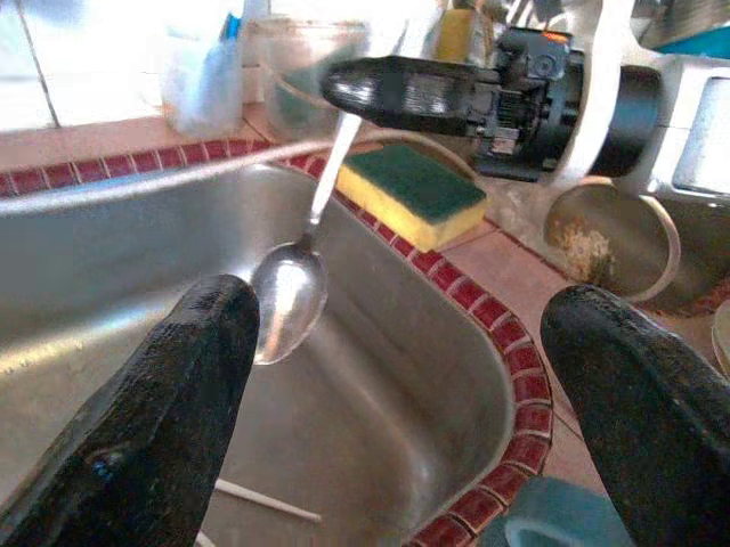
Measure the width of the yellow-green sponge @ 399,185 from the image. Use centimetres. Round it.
10

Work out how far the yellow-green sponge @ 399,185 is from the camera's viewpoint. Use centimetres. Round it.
33

